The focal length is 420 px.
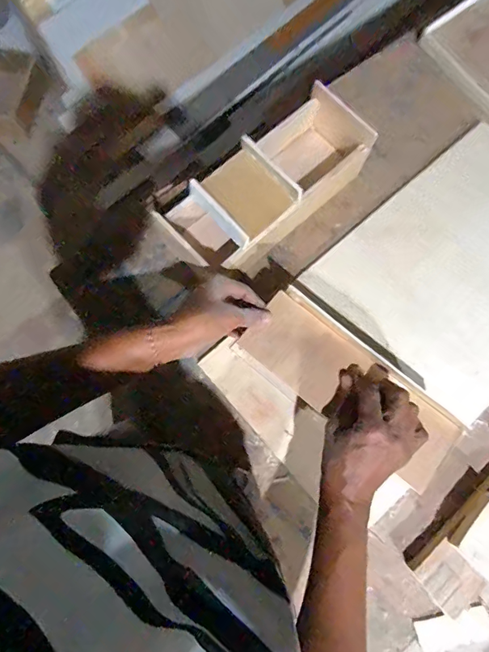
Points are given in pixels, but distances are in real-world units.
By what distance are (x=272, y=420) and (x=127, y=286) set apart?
234mm

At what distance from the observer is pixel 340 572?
0.340 metres

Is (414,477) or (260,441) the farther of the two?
(260,441)

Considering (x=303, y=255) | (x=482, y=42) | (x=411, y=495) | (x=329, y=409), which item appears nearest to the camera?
(x=329, y=409)

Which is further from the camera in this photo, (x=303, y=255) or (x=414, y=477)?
(x=303, y=255)

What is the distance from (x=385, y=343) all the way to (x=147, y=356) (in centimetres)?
28.3

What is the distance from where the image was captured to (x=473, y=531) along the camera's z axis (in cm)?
42.4

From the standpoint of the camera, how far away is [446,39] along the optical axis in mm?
584

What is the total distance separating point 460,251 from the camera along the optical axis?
531 mm

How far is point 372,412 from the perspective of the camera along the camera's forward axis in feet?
1.202

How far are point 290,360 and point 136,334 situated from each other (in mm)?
154

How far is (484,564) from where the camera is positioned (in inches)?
16.54

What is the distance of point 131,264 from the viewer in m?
0.509

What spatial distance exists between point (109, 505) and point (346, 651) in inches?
8.87

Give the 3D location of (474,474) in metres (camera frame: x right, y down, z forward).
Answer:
(0.255, 0.165, 0.467)

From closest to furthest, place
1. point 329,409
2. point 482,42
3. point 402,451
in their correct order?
point 402,451 → point 329,409 → point 482,42

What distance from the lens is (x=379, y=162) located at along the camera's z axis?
558 millimetres

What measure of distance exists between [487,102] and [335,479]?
547 mm

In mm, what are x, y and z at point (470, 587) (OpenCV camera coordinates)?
(228, 264, 424)

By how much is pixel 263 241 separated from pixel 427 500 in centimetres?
34.0

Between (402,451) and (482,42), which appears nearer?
(402,451)

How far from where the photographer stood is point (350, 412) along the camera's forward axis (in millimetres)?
381

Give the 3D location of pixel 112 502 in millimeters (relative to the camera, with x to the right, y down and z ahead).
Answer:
(-75, 100, 239)
